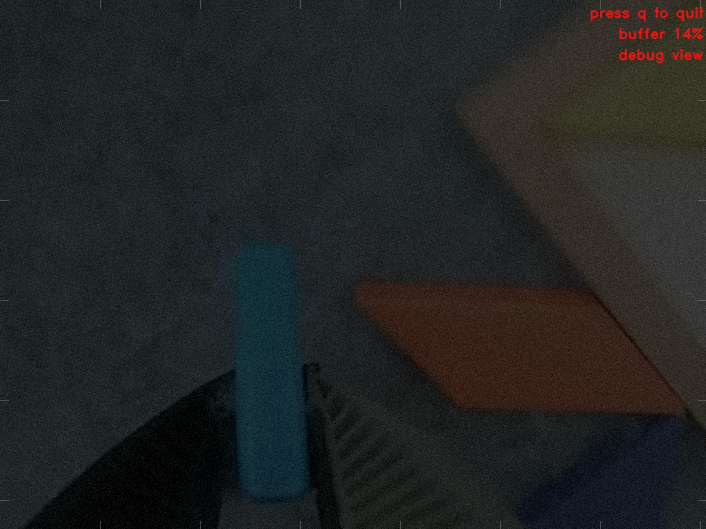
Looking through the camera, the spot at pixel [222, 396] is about 0.12 m away.
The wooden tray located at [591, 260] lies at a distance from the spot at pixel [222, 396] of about 0.07 m.
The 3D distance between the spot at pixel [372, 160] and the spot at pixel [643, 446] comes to 0.09 m.
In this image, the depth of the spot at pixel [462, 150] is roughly 0.15 m.
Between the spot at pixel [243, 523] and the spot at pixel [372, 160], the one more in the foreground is the spot at pixel [372, 160].
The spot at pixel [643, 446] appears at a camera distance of 0.17 m.
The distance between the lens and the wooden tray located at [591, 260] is 0.15 m.
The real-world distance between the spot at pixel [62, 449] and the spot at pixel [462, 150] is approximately 0.11 m.
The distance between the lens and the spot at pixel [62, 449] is 0.17 m.
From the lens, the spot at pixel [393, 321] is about 0.15 m away.
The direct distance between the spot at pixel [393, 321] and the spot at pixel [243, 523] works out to 0.07 m.
